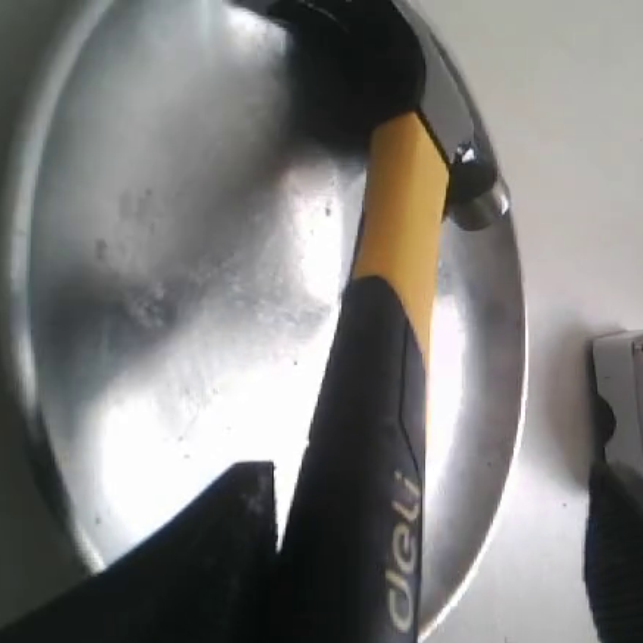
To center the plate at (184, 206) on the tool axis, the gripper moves 59 mm to the left and 38 mm up.
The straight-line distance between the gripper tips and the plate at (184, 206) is 95 mm.
